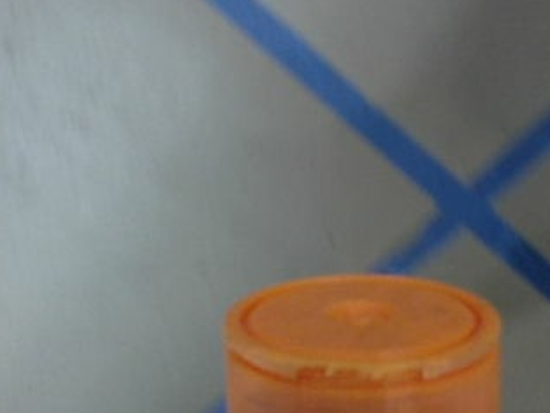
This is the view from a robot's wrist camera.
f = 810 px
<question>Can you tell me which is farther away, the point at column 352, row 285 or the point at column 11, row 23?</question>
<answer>the point at column 11, row 23</answer>
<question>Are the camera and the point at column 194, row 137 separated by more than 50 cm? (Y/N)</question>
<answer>N.</answer>
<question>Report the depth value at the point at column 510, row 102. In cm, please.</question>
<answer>I'd estimate 23.2 cm.</answer>
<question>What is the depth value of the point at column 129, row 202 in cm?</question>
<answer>The point at column 129, row 202 sits about 25.1 cm away.</answer>
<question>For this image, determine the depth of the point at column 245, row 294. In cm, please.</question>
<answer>The camera is 26.3 cm from the point at column 245, row 294.</answer>
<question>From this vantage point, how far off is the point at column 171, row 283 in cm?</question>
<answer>Around 26.2 cm.</answer>
